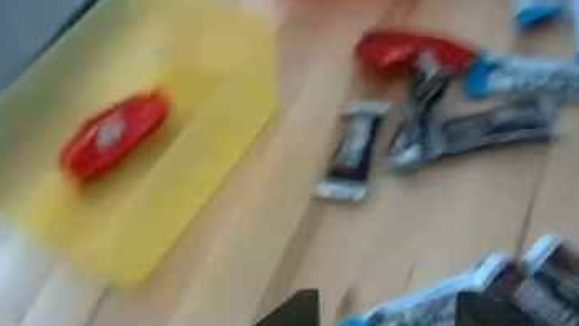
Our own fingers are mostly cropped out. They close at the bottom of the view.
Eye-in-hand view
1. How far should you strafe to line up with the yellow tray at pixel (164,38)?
left: 141 mm
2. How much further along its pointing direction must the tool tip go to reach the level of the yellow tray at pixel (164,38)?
approx. 319 mm
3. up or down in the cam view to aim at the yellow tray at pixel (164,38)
up
